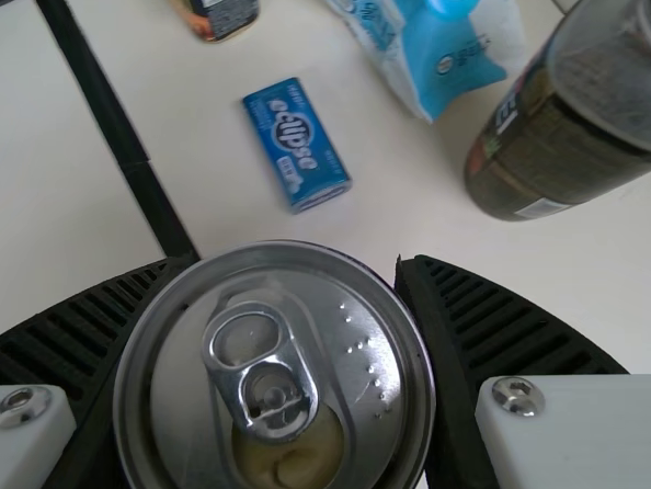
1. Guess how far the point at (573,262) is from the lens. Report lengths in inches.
10.5 inches
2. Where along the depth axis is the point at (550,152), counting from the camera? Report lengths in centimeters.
18.5 centimeters
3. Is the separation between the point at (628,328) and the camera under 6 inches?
no
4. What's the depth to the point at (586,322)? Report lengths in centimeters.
25.9 centimeters
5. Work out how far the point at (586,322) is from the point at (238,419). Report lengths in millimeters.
256 millimeters
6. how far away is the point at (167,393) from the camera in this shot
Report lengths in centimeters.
7.7 centimeters
